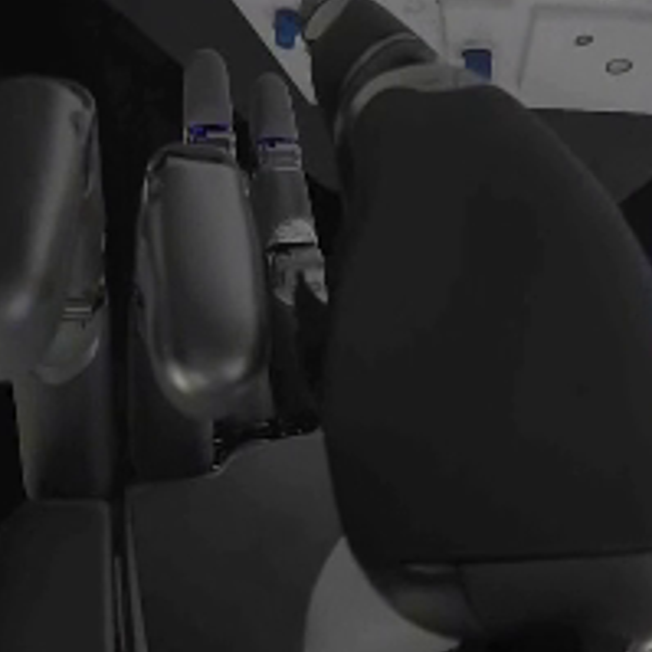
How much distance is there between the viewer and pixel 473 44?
288 millimetres

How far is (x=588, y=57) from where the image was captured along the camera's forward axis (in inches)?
10.69

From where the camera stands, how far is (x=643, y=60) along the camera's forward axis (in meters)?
0.259

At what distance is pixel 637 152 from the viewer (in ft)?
1.530

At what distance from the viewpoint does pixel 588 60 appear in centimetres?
27.7

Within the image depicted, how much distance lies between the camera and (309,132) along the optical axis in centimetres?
53.4

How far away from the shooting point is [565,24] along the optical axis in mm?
240

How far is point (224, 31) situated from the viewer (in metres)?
0.334
